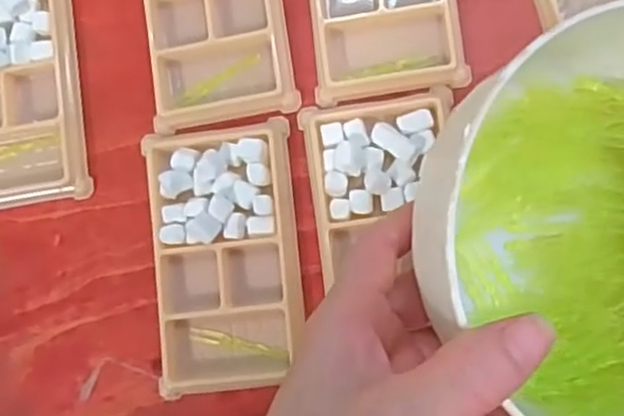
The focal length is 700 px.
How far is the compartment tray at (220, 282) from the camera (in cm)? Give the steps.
Edge pixels: (215, 130), (234, 391)
Actual size: about 13.6 cm
Apparent size = sqrt((234 - 215)^2 + (391 - 130)^2) = 262 px
Distance = focal length * actual size / apparent size = 700 * 13.6 / 262 = 36.3 cm
